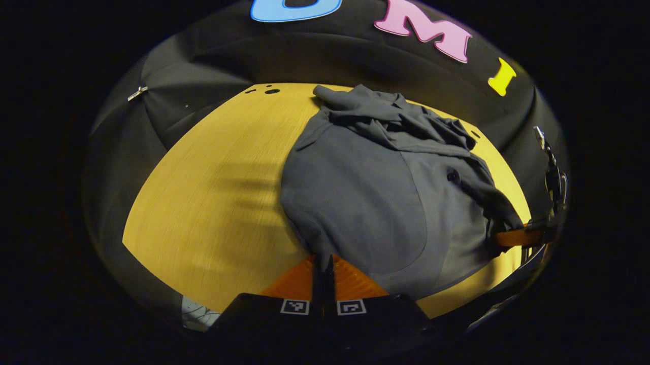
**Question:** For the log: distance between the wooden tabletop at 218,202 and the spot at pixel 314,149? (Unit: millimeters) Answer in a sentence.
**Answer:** The vector from the wooden tabletop at 218,202 to the spot at pixel 314,149 has a length of 169 mm.

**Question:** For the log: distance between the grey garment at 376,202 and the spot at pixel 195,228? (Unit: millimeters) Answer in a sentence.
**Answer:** The vector from the grey garment at 376,202 to the spot at pixel 195,228 has a length of 235 mm.

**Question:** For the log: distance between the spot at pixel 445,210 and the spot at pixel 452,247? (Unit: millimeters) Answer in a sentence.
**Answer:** The vector from the spot at pixel 445,210 to the spot at pixel 452,247 has a length of 63 mm.

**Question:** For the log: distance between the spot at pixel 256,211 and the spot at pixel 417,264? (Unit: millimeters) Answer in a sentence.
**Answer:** The vector from the spot at pixel 256,211 to the spot at pixel 417,264 has a length of 201 mm.

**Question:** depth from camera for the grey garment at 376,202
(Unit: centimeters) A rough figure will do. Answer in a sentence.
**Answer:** The distance between the lens and the grey garment at 376,202 is 19 cm.

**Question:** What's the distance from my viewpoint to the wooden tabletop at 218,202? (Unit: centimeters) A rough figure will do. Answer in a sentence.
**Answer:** The wooden tabletop at 218,202 appears at a camera distance of 18 cm.

